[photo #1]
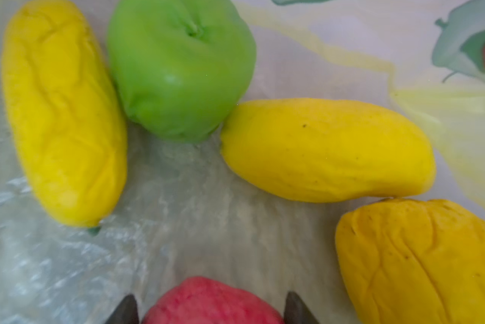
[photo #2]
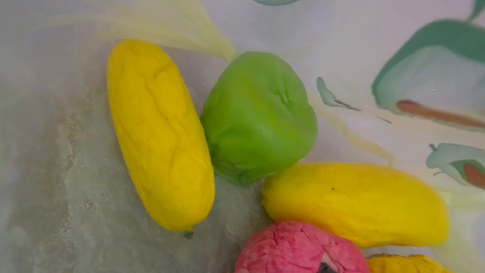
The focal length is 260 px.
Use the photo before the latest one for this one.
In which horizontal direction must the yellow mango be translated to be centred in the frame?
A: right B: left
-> B
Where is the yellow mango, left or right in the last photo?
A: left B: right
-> A
